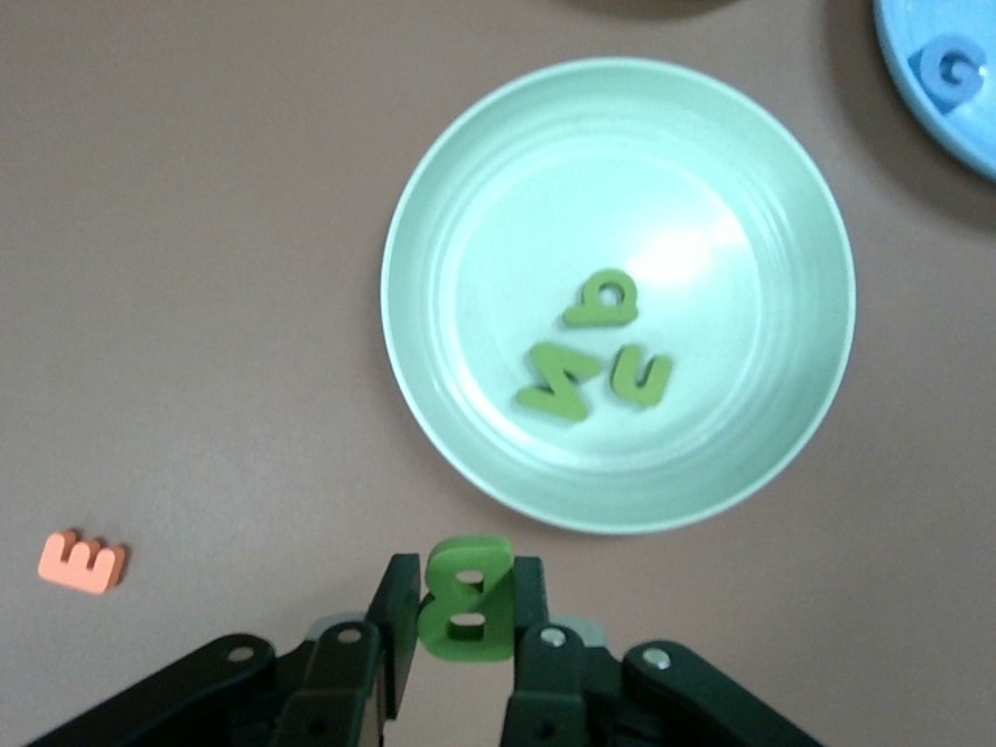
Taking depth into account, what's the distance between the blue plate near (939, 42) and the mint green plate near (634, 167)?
around 150mm
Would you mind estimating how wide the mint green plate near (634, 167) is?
around 198mm
